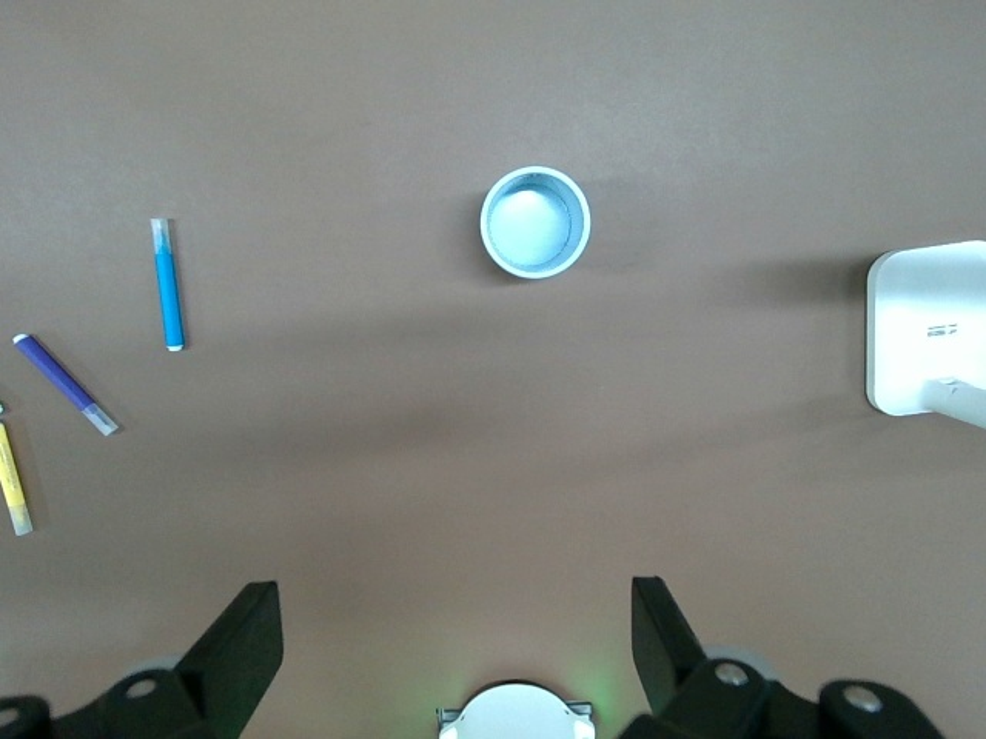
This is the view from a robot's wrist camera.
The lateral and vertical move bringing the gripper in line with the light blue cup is five centimetres to the right and fifteen centimetres up.
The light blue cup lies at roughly fifty-six centimetres from the camera.
